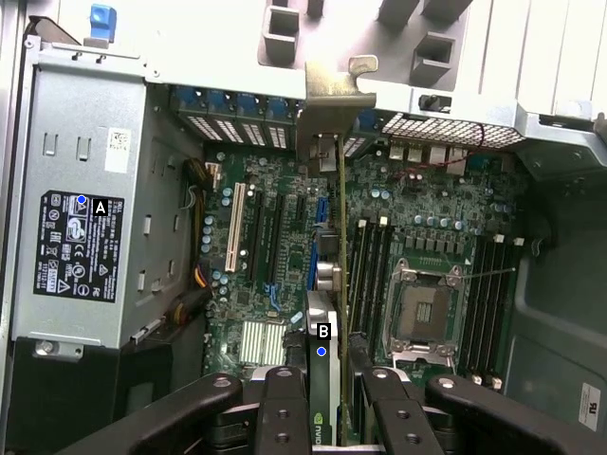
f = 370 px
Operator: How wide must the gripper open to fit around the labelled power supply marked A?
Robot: approximately 133mm
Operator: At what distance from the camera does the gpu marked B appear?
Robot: approximately 137mm
